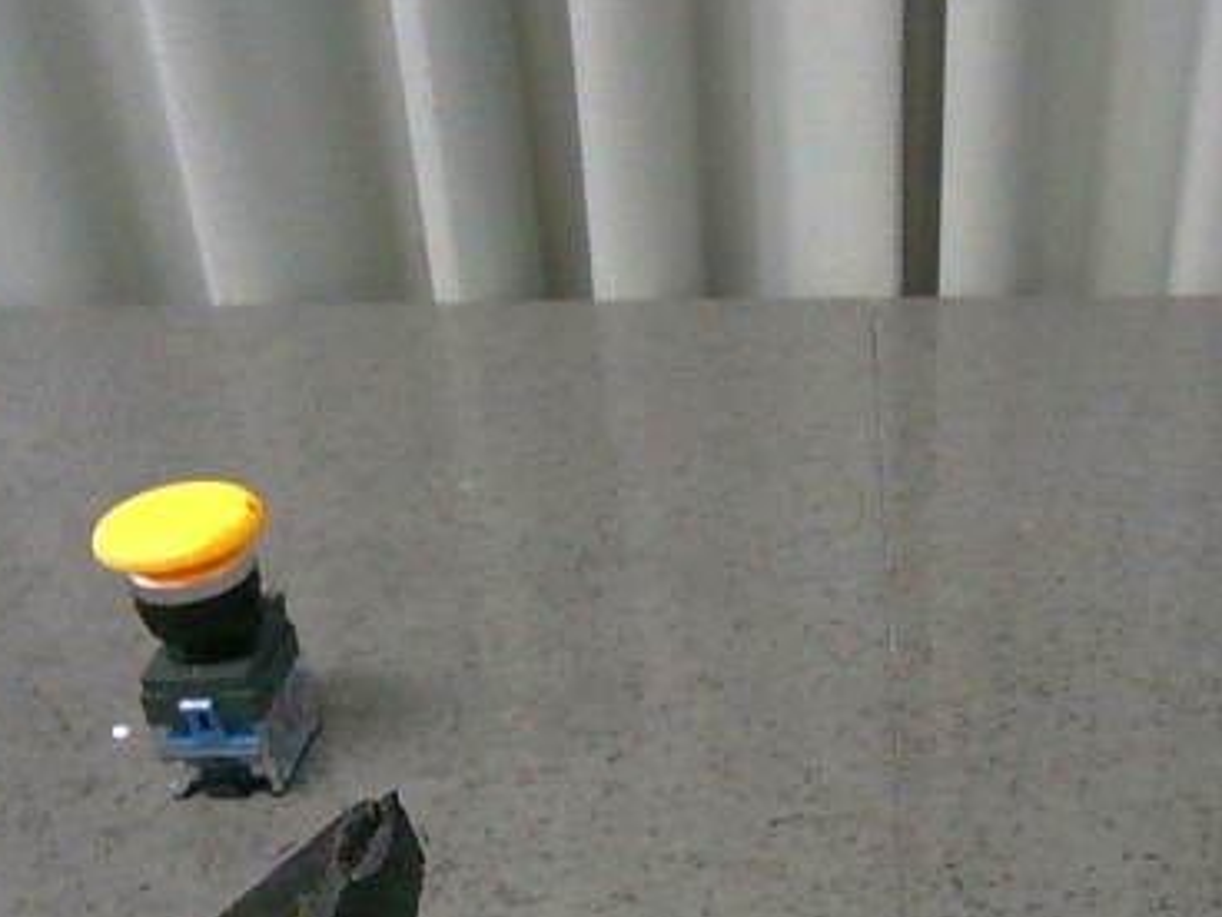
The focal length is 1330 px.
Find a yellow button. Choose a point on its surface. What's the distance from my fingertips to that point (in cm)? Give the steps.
Where the fingertips would meet: pixel (909, 830), depth ~ 10.0 cm
Yellow button: pixel (180, 533), depth ~ 31.2 cm
Forward = object depth - fingertip depth = 31.2 - 10.0 = 21.2 cm
Right of the fingertips ~ -15.6 cm
Down from the fingertips ~ -2.3 cm
Distance = sqrt(forward**2 + right**2 + down**2) = sqrt(21.2**2 + (-15.6)**2 + (-2.3)**2) = 26.4 cm
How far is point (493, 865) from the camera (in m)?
0.322
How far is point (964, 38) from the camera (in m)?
0.617
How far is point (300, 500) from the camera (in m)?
0.485
